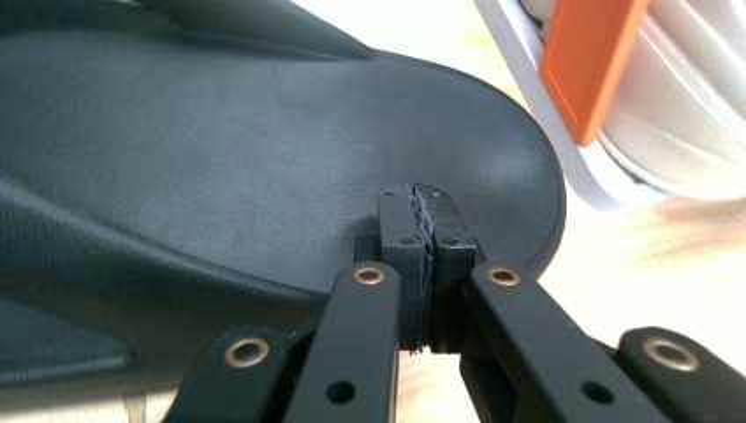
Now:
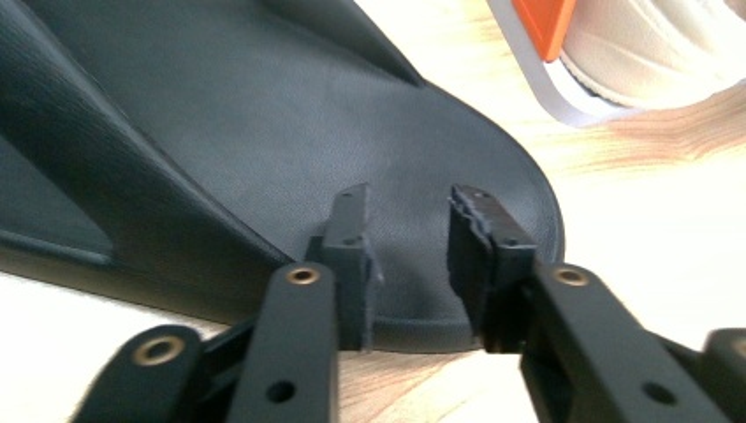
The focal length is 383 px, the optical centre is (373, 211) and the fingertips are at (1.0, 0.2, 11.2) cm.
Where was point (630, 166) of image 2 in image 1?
[680, 254]
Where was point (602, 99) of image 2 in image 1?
[650, 187]
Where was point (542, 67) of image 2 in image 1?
[577, 151]
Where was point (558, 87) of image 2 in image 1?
[595, 173]
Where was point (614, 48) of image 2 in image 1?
[664, 135]
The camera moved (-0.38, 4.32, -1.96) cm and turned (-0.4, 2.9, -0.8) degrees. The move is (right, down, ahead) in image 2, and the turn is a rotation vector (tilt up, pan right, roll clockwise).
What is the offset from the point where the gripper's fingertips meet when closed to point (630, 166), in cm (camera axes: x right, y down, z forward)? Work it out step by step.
Match in image 1: (680, 254)
Lens distortion: small
Corrected for the turn = (680, 254) rotated by (0.4, -2.9, 0.8) degrees = (649, 254)
Shift in y = 254 - 166 = 88 px
Pixels from centre = 254 - 211 = 43 px
Depth = (focal length × move down - pixels from centre × move ahead) / shift = (383 × 4.32 - 43 × (-1.96)) / 88 = (1654.56 - (-84.28)) / 88 = 1738.84 / 88 = 19.8 cm
Right of the camera ≈ 13.5 cm
Down from the camera ≈ -2.3 cm
From the fingertips = (right, down, depth) - fingertips = (13.5, -2.3, 19.8) - (1.0, 0.2, 11.2) = (12.5, -2.5, 8.6) cm
Between the fingers? no
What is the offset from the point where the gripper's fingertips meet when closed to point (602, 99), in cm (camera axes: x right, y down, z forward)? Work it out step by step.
Match in image 1: (650, 187)
Lens distortion: small
Corrected for the turn = (650, 187) rotated by (0.4, -2.9, 0.8) degrees = (622, 189)
Shift in y = 189 - 99 = 90 px
Pixels from centre = 189 - 211 = -22 px
Depth = (focal length × move down - pixels from centre × move ahead) / shift = (383 × 4.32 - (-22) × (-1.96)) / 90 = (1654.56 - 43.12) / 90 = 1611.44 / 90 = 17.9 cm
Right of the camera = (x - centre x) × depth / focal length = (602 - 373) × 17.9 / 383 = 10.7 cm
Down from the camera = (y - centre y) × depth / focal length = (99 - 211) × 17.9 / 383 = -5.2 cm
From the fingertips = (right, down, depth) - fingertips = (10.7, -5.2, 17.9) - (1.0, 0.2, 11.2) = (9.7, -5.4, 6.7) cm
Between the fingers? no
